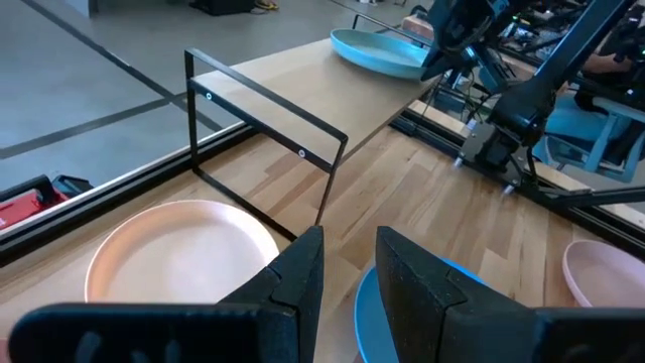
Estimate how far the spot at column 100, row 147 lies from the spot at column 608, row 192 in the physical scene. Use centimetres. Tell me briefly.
193.7 cm

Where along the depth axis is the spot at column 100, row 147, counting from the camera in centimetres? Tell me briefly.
Around 161.4 cm.

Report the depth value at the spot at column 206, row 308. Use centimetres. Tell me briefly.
Approximately 3.6 cm.

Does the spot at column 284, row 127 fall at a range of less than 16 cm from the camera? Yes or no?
no

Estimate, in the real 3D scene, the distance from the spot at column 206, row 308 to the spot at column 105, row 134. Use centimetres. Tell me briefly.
Looks like 202.5 cm.

